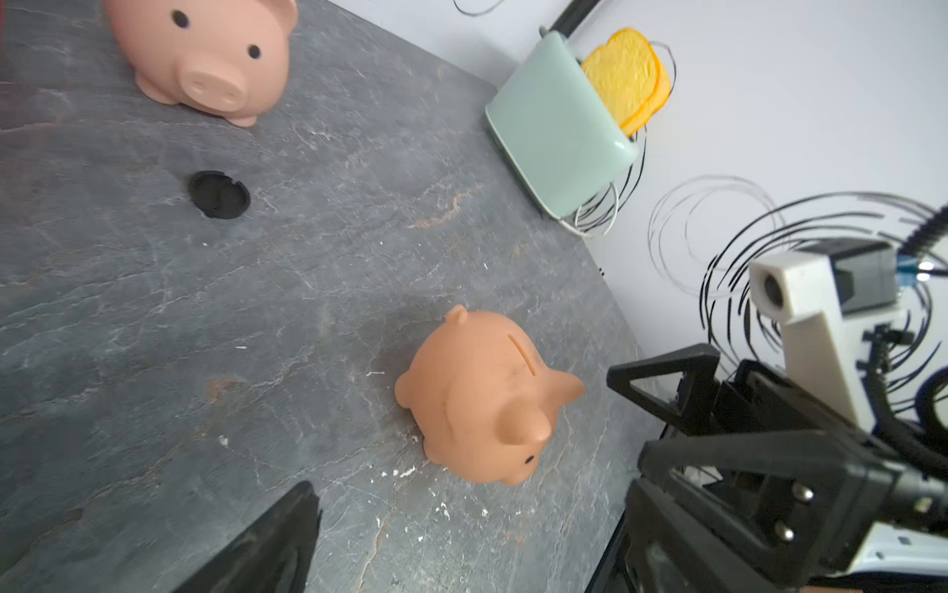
What is the distance between the camera and the pig @ (x=482, y=394)? Measure in cm.
Answer:
The depth of the pig @ (x=482, y=394) is 21.0 cm.
The pig @ (x=482, y=394), left or right of the fingertips, and how much? Measure in cm.
Answer:
The lateral offset of the pig @ (x=482, y=394) from the gripper fingertips is 0.7 cm to the right.
